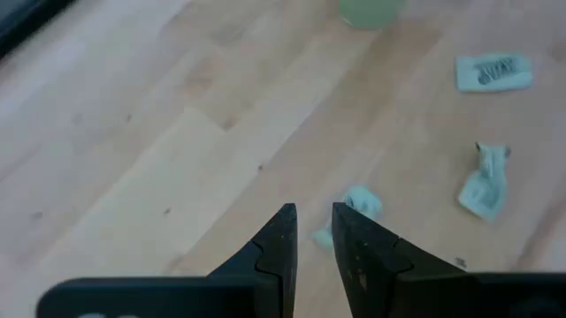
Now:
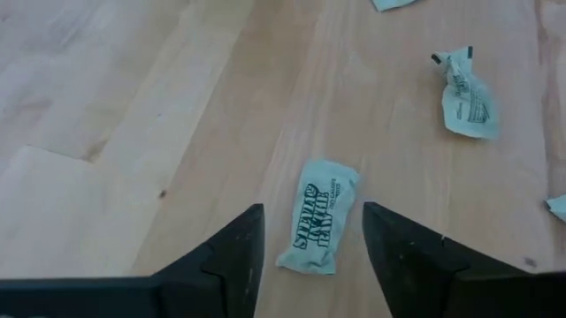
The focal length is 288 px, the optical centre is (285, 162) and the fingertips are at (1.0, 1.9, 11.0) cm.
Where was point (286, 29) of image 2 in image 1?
[382, 79]
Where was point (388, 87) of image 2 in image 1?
[434, 153]
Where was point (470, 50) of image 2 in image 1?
[508, 152]
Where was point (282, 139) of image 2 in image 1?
[345, 163]
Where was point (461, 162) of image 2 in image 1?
[457, 226]
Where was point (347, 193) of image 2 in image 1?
[368, 214]
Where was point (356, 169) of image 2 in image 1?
[382, 201]
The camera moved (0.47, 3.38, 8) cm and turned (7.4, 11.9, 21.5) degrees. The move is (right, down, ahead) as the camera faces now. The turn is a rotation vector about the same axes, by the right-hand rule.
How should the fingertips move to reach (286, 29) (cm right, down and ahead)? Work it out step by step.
In image 1: (382, 79)
Lens distortion: small
Without the rotation = (382, 79) rotated by (-7.4, -11.9, -21.5) degrees = (291, 103)
Disparity in y = 103 - 29 = 74 px
Pixels from centre = 103 - 162 = -59 px
Depth = (focal length * move down - pixels from centre * move ahead) / disparity = (288 * 3.38 - (-59) * 8) / 74 = (973.44 - (-472)) / 74 = 1445.44 / 74 = 19.5 cm
Right of the camera = (x - centre x) * depth / focal length = (286 - 285) * 19.5 / 288 = 0.1 cm
Down from the camera = (y - centre y) * depth / focal length = (29 - 162) * 19.5 / 288 = -9.0 cm
From the fingertips = (right, down, depth) - fingertips = (0.1, -9.0, 19.5) - (1.0, 1.9, 11.0) = (-0.9, -10.9, 8.5) cm
Is that point where the fingertips would close? no
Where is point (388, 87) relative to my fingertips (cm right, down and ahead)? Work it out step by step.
In image 1: (434, 153)
Lens distortion: small
Without the rotation = (434, 153) rotated by (-7.4, -11.9, -21.5) degrees = (359, 150)
Disparity in y = 150 - 87 = 63 px
Pixels from centre = 150 - 162 = -12 px
Depth = (focal length * move down - pixels from centre * move ahead) / disparity = (288 * 3.38 - (-12) * 8) / 63 = (973.44 - (-96)) / 63 = 1069.44 / 63 = 17.0 cm
Right of the camera = (x - centre x) * depth / focal length = (388 - 285) * 17.0 / 288 = 6.1 cm
Down from the camera = (y - centre y) * depth / focal length = (87 - 162) * 17.0 / 288 = -4.4 cm
From the fingertips = (right, down, depth) - fingertips = (6.1, -4.4, 17.0) - (1.0, 1.9, 11.0) = (5.1, -6.3, 6.0) cm
Is that point where the fingertips would close? no
